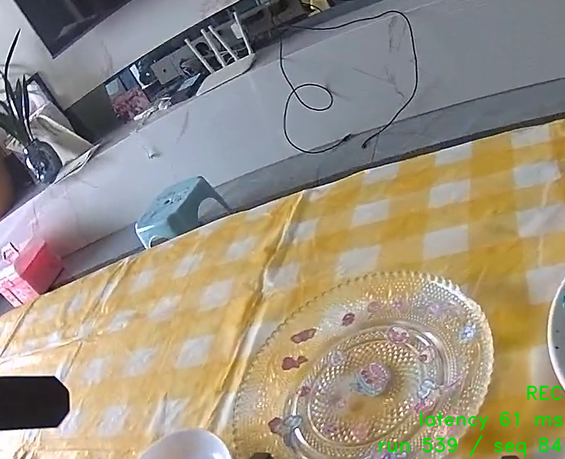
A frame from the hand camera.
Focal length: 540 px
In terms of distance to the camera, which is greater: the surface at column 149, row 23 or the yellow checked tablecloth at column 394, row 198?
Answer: The surface at column 149, row 23
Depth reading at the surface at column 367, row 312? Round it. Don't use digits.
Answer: Twelve inches
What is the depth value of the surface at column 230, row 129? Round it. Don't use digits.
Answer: Sixty-two inches
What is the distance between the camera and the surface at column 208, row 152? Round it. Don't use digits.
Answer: Sixty-four inches
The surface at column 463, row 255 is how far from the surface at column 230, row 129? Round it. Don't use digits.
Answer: Fifty-two inches
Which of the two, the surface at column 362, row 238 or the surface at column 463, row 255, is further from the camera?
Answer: The surface at column 362, row 238
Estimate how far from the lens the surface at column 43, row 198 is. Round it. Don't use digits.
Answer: Seventy-seven inches
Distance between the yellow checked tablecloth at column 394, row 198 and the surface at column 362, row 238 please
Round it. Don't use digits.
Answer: Two inches
